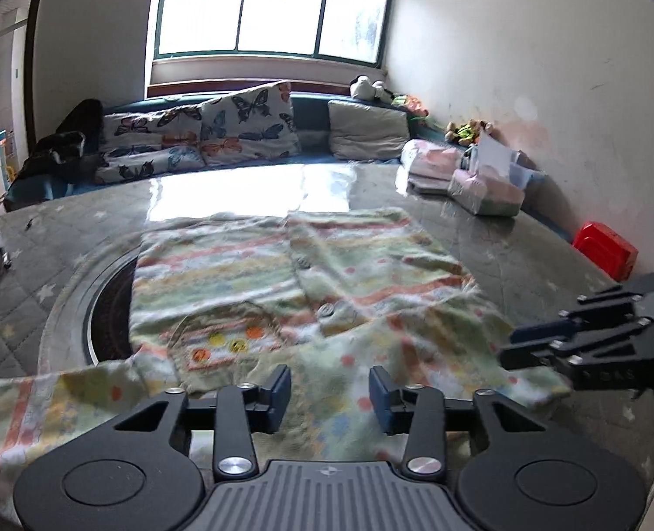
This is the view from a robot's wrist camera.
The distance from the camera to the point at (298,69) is 240 centimetres.
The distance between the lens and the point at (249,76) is 226 centimetres.
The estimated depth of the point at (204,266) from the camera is 30 centimetres.
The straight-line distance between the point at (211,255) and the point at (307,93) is 209 centimetres.
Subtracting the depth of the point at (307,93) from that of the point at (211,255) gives -172 centimetres.
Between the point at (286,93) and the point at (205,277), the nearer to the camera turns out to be the point at (205,277).
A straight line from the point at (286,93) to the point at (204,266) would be 182 centimetres long.
